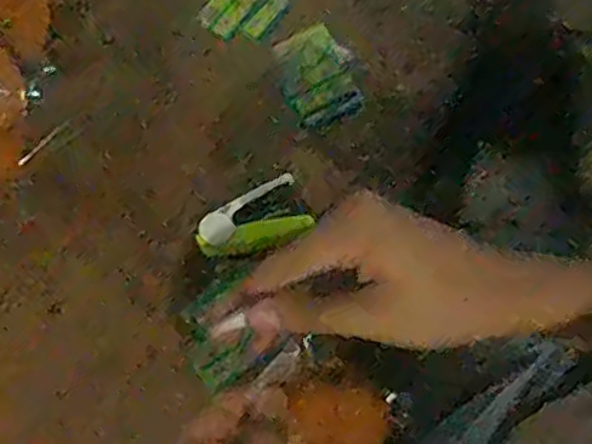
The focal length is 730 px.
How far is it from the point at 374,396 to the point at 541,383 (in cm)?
8.8

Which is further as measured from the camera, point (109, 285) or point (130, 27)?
point (130, 27)

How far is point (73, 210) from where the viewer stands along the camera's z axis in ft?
1.86

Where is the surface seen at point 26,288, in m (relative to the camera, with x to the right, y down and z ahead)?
(-0.205, 0.050, 0.545)

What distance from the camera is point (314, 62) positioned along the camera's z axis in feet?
1.95

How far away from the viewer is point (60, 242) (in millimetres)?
559

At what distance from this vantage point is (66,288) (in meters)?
0.54

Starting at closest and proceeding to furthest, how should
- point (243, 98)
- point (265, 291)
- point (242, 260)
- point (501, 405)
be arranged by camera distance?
1. point (265, 291)
2. point (501, 405)
3. point (242, 260)
4. point (243, 98)

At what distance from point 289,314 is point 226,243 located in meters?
0.19

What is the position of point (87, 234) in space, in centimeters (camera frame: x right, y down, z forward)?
(-16.2, 1.0, 56.1)

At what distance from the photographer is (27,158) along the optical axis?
572 millimetres

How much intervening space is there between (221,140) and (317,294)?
0.869ft

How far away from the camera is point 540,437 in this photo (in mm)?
391

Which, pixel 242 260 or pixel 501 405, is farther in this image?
pixel 242 260

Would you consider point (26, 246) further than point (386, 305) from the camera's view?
Yes

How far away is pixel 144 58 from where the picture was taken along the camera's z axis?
596mm

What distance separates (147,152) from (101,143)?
0.04 m

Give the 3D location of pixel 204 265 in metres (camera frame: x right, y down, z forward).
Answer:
(-0.067, 0.031, 0.530)

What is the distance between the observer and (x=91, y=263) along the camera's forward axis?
55.4 cm

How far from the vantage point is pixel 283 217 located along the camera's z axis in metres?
0.54

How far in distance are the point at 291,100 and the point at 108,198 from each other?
0.546 feet

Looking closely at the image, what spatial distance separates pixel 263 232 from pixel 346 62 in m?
0.16

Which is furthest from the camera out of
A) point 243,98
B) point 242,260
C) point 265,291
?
point 243,98
